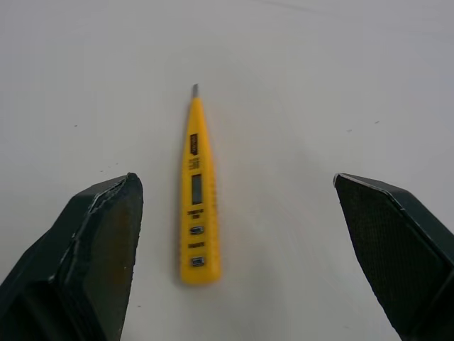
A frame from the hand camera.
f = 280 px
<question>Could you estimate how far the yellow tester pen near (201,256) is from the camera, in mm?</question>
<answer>127 mm</answer>
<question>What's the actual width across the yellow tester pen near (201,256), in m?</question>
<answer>0.017 m</answer>
